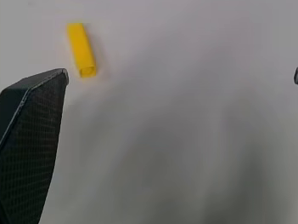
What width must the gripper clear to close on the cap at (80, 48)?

1 cm

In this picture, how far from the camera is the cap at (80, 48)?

17 cm

